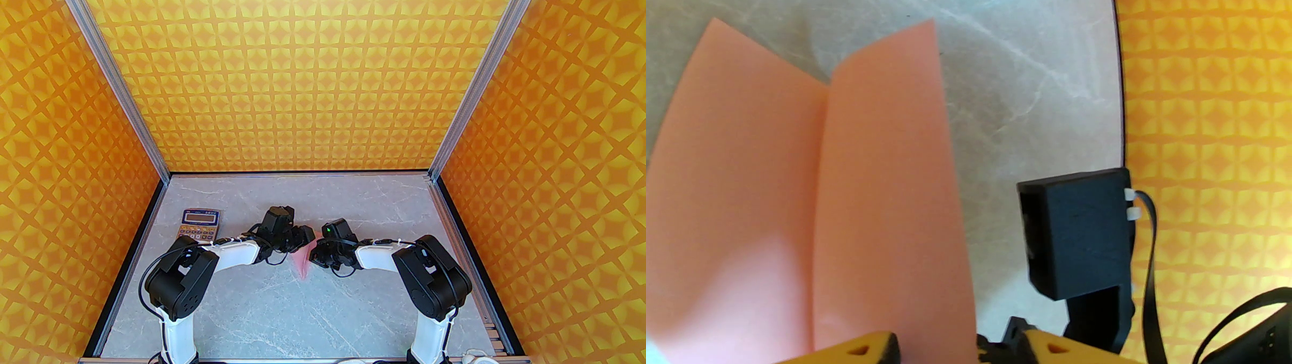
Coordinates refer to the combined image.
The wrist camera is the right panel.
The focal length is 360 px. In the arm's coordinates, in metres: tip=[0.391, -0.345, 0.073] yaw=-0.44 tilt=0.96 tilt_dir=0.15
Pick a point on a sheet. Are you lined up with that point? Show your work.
Sheet: at (740, 174)
Where the gripper would land if lowered vertically: (897, 317)
Gap right in the picture ≈ -0.028 m
Gap up in the picture ≈ 0.041 m
Picture right, in the arm's axes = (cos(yaw), sin(yaw)) = (cos(-0.44), sin(-0.44)) = (0.905, -0.426)
Picture up, in the arm's axes = (-sin(yaw), cos(yaw)) = (0.426, 0.905)
Move = gap right × picture right + gap up × picture up = -0.028 × (0.905, -0.426) + 0.041 × (0.426, 0.905) = (-0.008, 0.049) m
Goal = tip + move = (0.391, -0.345) + (-0.008, 0.049) = (0.383, -0.296) m
Distance to move = √((-0.008)² + 0.049²) = 0.050 m
Lined up (within 0.02 m)? 0.050 ≥ 0.02, so no
